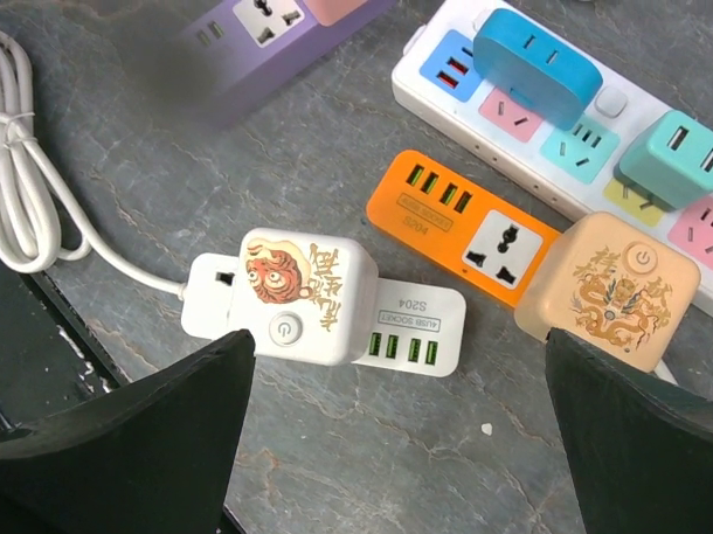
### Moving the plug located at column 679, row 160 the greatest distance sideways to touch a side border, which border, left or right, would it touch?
Left.

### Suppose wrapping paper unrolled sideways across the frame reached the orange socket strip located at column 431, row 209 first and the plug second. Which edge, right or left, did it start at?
Left.

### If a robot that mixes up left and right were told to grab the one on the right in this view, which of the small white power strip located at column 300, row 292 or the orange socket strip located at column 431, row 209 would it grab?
The small white power strip.

